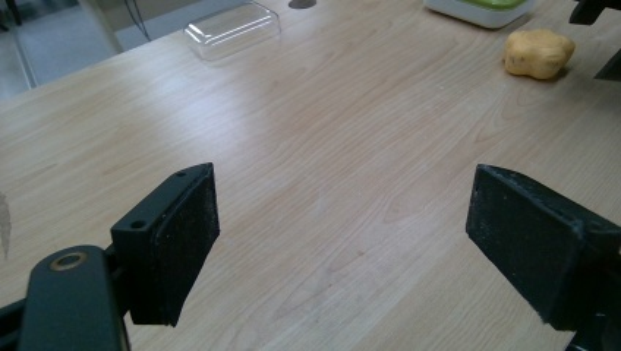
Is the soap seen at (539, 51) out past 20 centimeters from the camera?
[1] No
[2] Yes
2
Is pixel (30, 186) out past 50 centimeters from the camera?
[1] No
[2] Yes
1
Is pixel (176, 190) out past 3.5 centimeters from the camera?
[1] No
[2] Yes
2
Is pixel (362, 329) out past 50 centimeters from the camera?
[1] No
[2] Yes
1
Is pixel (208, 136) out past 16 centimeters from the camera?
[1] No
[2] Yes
2
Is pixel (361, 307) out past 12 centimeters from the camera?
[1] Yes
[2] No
1
